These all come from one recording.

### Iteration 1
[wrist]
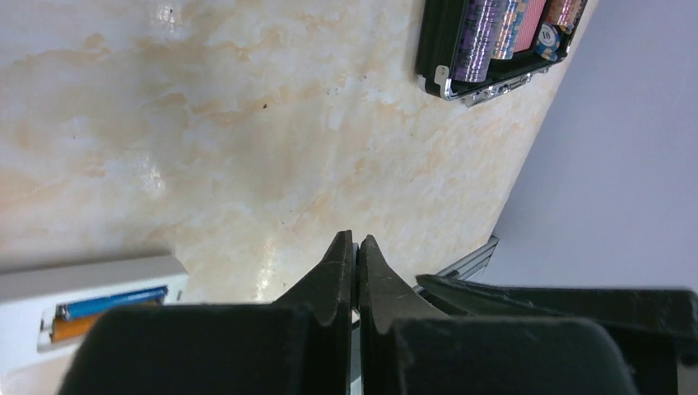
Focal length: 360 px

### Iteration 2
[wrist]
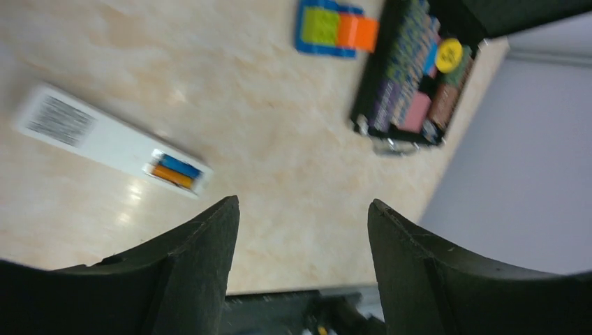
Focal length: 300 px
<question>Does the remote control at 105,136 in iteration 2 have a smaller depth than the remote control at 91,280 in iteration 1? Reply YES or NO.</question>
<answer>NO</answer>
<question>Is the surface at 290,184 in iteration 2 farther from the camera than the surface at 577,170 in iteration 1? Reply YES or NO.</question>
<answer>NO</answer>
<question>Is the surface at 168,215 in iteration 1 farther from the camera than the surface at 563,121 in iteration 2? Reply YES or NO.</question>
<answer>NO</answer>
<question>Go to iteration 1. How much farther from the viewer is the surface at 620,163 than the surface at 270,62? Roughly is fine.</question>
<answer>about 46 centimeters</answer>
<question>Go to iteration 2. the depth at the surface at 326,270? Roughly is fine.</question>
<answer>about 57 centimeters</answer>
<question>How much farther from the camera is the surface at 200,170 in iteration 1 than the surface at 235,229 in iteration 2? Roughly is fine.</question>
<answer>5 centimeters</answer>
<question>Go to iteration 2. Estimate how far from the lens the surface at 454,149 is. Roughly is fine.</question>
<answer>about 79 centimeters</answer>
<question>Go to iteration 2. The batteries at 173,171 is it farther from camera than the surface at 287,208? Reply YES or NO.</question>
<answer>NO</answer>
